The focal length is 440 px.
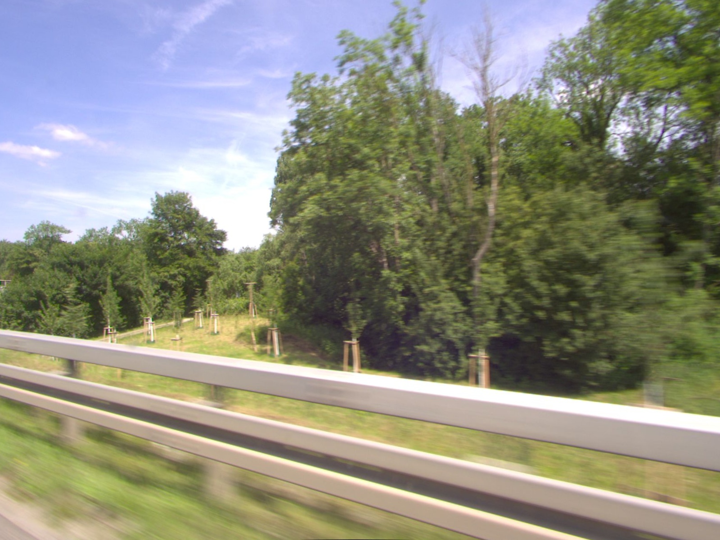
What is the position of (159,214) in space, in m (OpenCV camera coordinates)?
(-28.03, -7.48, 61.66)

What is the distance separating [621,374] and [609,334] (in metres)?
2.06

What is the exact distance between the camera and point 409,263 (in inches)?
1310

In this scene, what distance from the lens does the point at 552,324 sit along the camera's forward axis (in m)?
18.1

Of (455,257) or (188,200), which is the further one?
(188,200)

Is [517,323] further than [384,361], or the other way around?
[384,361]

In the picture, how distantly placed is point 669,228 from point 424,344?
17.0 metres

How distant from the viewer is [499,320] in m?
20.7

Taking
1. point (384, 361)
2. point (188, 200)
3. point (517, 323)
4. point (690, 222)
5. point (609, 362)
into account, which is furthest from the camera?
point (188, 200)

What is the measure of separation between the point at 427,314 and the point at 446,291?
284 centimetres

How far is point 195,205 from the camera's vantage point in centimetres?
6348

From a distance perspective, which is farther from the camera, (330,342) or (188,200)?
(188,200)

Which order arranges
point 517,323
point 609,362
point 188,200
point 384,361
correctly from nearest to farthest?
point 517,323
point 609,362
point 384,361
point 188,200

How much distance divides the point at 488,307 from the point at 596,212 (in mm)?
5682

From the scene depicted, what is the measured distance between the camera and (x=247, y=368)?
1006 inches

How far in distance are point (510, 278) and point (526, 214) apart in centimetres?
300

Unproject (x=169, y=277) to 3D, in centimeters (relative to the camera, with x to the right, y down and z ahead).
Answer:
(-2551, 98, 5890)

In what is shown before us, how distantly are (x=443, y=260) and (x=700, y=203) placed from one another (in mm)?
12700

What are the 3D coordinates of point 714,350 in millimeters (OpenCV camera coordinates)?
(13819, 3015, 17374)

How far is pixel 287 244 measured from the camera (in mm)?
57889

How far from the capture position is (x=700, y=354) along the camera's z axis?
58.4ft

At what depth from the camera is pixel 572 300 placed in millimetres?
17941

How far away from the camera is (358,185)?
2064 centimetres
